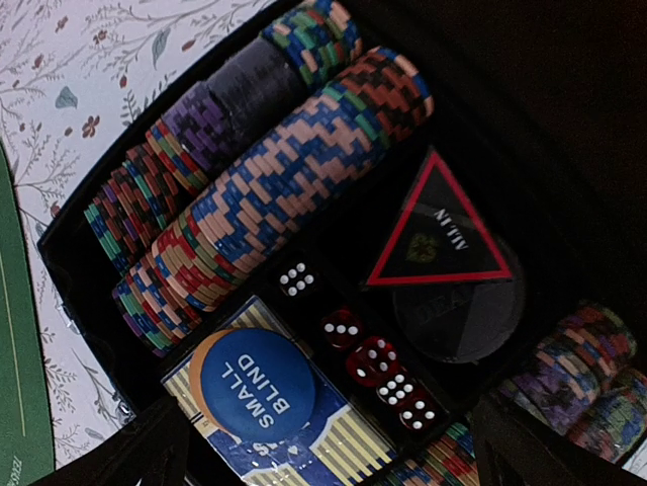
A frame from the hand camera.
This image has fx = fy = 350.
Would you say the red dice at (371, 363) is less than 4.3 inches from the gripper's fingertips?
Yes.
